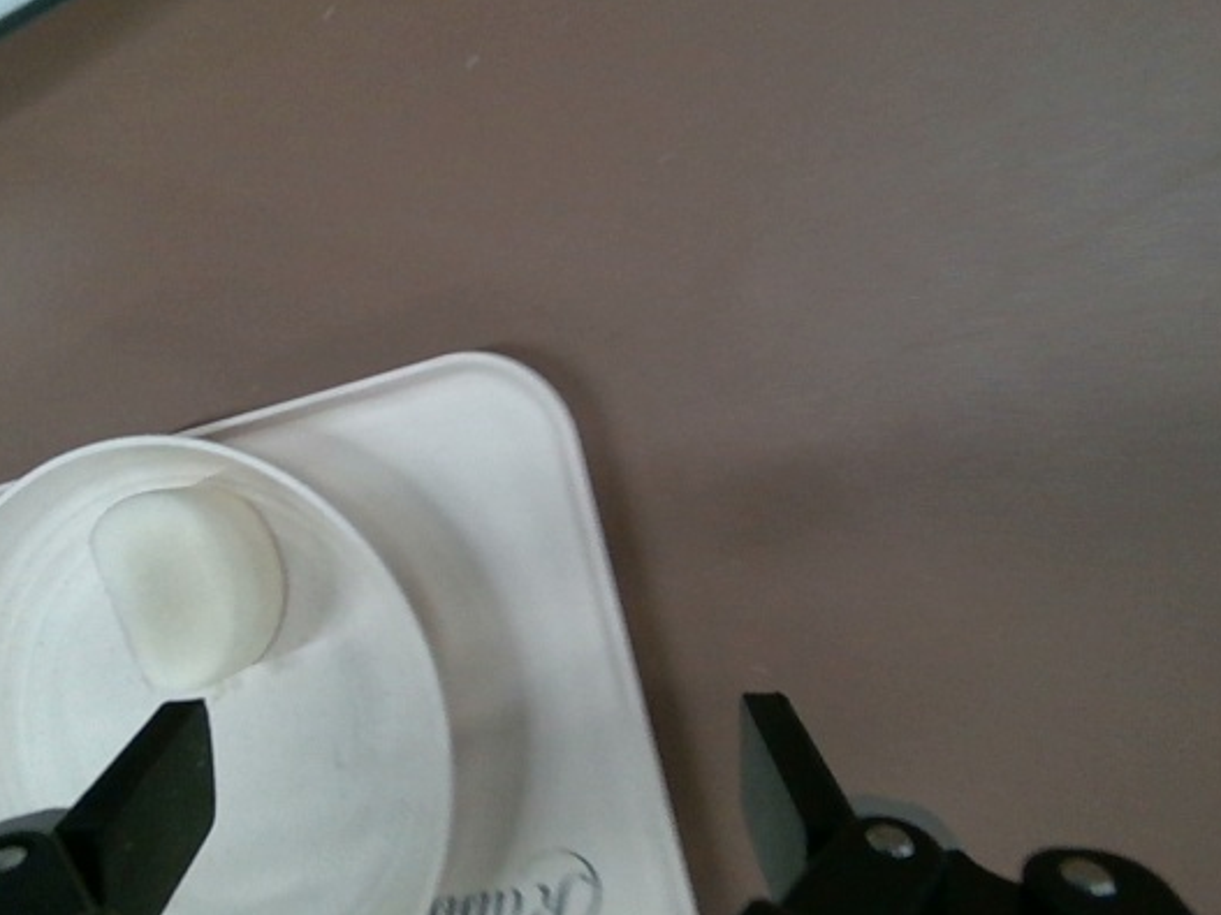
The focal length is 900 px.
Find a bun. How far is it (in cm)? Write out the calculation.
Pixel: (186, 582)
Edges: (159, 489), (234, 672)
Span in pixels = sqrt((234 - 159)^2 + (672 - 489)^2) = 198 px
Real span: about 6.3 cm
Depth = focal length * real span / span in pixels = 900 * 6.3 / 198 = 28.6 cm
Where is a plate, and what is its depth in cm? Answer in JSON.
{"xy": [10, 675], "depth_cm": 32.9}
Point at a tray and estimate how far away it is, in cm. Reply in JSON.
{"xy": [554, 487], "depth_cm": 27.9}
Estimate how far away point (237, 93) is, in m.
0.32
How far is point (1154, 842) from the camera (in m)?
0.24
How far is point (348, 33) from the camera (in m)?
0.31
